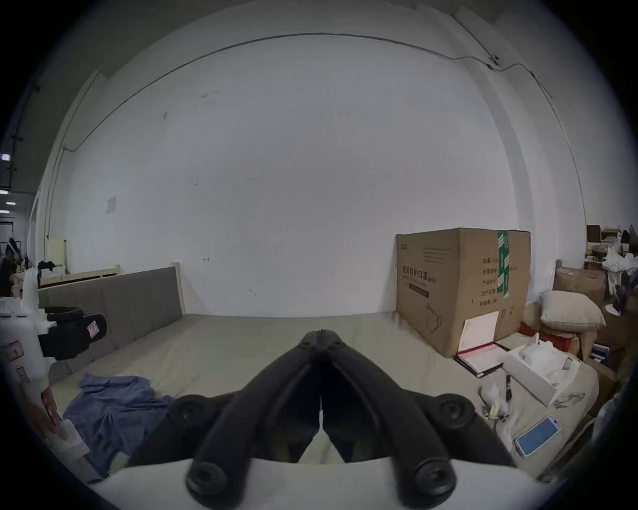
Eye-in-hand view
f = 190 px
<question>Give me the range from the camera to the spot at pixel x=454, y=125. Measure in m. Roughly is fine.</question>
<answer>1.05 m</answer>
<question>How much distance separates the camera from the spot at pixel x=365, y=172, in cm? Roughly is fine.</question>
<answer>111 cm</answer>
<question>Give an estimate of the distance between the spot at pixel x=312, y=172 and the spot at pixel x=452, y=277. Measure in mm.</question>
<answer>965 mm</answer>
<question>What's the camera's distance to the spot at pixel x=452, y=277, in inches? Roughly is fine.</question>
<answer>23 in</answer>
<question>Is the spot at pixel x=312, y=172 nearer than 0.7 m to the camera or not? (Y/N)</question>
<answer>N</answer>
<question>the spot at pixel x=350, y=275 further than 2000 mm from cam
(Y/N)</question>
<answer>N</answer>
